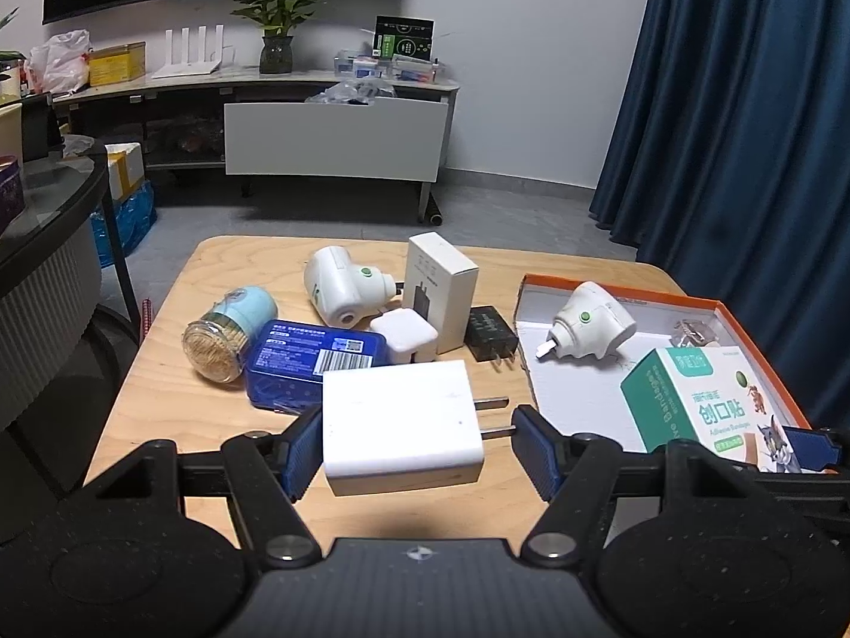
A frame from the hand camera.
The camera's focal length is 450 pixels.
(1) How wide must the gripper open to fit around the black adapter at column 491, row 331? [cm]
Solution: A grasp on the black adapter at column 491, row 331 requires a jaw opening of about 3.7 cm.
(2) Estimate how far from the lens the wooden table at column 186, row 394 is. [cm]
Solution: From where the picture was taken, the wooden table at column 186, row 394 is about 26.8 cm away.
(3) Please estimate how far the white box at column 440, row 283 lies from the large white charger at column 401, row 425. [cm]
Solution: The distance from the white box at column 440, row 283 to the large white charger at column 401, row 425 is 18.3 cm.
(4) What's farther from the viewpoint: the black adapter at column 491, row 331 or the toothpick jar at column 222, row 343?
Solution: In this photo, of the black adapter at column 491, row 331 and the toothpick jar at column 222, row 343, the more distant one is the black adapter.
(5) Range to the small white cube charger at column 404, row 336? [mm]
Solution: The small white cube charger at column 404, row 336 appears at a camera distance of 308 mm.
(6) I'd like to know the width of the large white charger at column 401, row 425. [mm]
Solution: A grasp on the large white charger at column 401, row 425 requires a jaw opening of about 47 mm.
